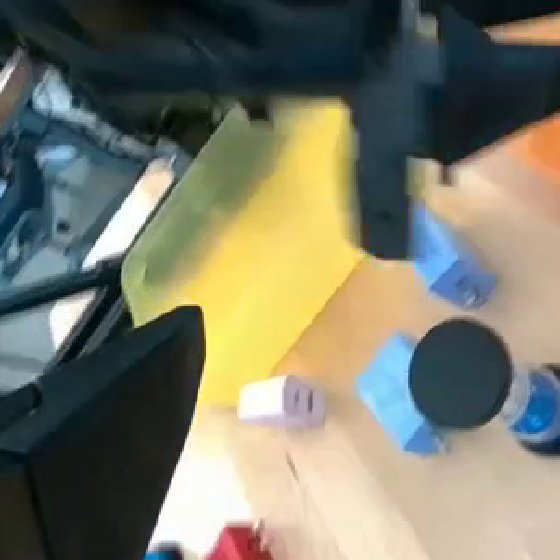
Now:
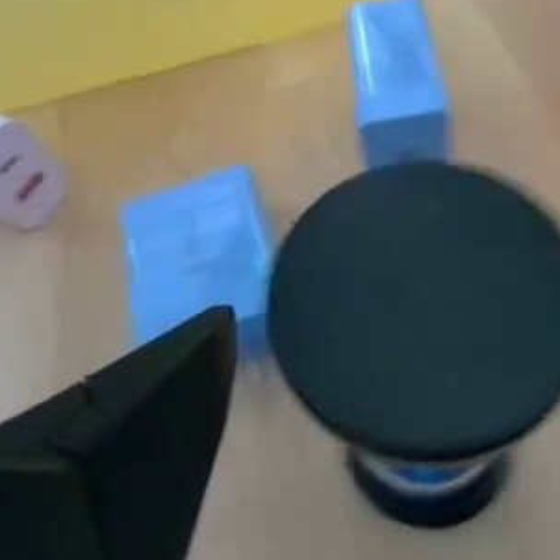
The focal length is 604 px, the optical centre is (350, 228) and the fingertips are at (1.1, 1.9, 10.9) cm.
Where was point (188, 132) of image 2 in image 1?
[358, 326]
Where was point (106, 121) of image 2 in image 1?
[320, 343]
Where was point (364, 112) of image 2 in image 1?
[425, 282]
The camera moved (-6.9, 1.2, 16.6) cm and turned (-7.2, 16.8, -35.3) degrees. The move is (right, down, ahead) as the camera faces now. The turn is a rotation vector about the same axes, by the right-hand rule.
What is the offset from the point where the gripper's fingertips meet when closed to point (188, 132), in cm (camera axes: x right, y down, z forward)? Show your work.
Same point in image 1: (358, 326)
Lens distortion: small
Without the rotation = (358, 326) rotated by (7.2, -16.8, 35.3) degrees = (150, 188)
Shift in y = 188 - 132 = 56 px
Pixels from centre = 188 - 228 = -40 px
Depth = (focal length * move down - pixels from centre * move ahead) / shift = (604 * 1.2 - (-40) * 16.6) / 56 = (724.8 - (-664)) / 56 = 1388.8 / 56 = 24.8 cm
Right of the camera = (x - centre x) * depth / focal length = (188 - 350) * 24.8 / 604 = -6.7 cm
Down from the camera = (y - centre y) * depth / focal length = (132 - 228) * 24.8 / 604 = -3.9 cm
Offset = (right, down, depth) - fingertips = (-6.7, -3.9, 24.8) - (1.1, 1.9, 10.9) = (-7.8, -5.8, 13.9) cm
Between the fingers? no
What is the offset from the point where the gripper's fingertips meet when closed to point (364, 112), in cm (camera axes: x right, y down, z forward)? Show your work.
Same point in image 1: (425, 282)
Lens distortion: small
Without the rotation = (425, 282) rotated by (7.2, -16.8, 35.3) degrees = (235, 190)
Shift in x = 235 - 364 = -129 px
Pixels from centre = 235 - 350 = -115 px
Depth = (focal length * move right - pixels from centre * move ahead) / shift = (604 * (-6.9) - (-115) * 16.6) / (-129) = (-4167.6 - (-1909)) / (-129) = -2258.6 / (-129) = 17.5 cm
Right of the camera = (x - centre x) * depth / focal length = (364 - 350) * 17.5 / 604 = 0.4 cm
Down from the camera = (y - centre y) * depth / focal length = (112 - 228) * 17.5 / 604 = -3.4 cm
Offset = (right, down, depth) - fingertips = (0.4, -3.4, 17.5) - (1.1, 1.9, 10.9) = (-0.7, -5.3, 6.6) cm
Between the fingers? no
